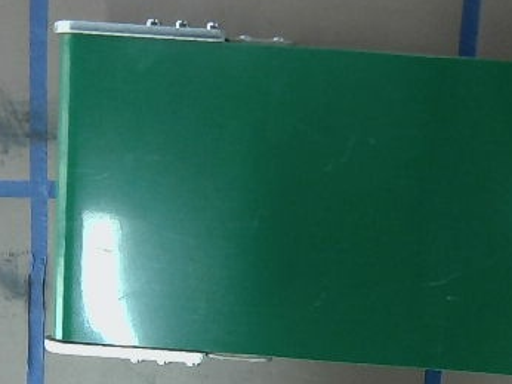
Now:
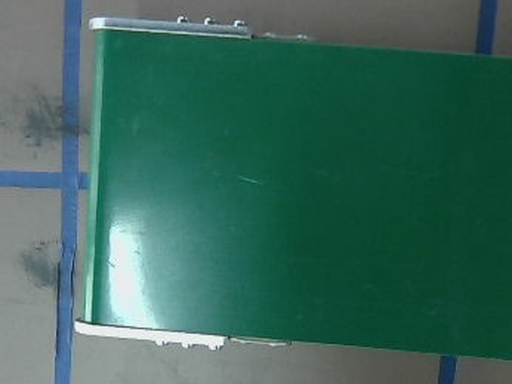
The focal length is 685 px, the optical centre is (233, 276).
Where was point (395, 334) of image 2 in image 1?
[379, 348]
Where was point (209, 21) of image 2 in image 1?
[180, 24]
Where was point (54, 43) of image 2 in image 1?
[19, 45]
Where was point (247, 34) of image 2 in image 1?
[221, 38]
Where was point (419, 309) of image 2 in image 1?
[403, 322]
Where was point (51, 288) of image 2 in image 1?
[21, 301]
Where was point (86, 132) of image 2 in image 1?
[54, 139]
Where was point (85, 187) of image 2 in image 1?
[54, 196]
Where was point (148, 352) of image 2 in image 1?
[124, 366]
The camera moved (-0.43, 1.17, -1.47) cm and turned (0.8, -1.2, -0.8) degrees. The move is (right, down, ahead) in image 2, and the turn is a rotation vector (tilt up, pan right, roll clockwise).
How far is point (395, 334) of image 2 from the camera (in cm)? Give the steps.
Match in image 1: (379, 348)
Lens distortion: small
With the camera's turn undone = (379, 348) rotated by (-0.8, 1.2, 0.8) degrees = (393, 360)
Disparity in y = 360 - 334 = 26 px
Pixels from centre = 360 - 276 = 84 px
Depth = (focal length · move down - pixels from centre · move ahead) / disparity = (685 · 1.17 - 84 · (-1.47)) / 26 = (801.45 - (-123.48)) / 26 = 924.93 / 26 = 35.6 cm
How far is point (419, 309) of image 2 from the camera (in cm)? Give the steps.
Match in image 1: (403, 322)
Lens distortion: small
With the camera's turn undone = (403, 322) rotated by (-0.8, 1.2, 0.8) degrees = (418, 334)
Disparity in y = 334 - 309 = 25 px
Pixels from centre = 334 - 276 = 58 px
Depth = (focal length · move down - pixels from centre · move ahead) / disparity = (685 · 1.17 - 58 · (-1.47)) / 25 = (801.45 - (-85.26)) / 25 = 886.71 / 25 = 35.5 cm
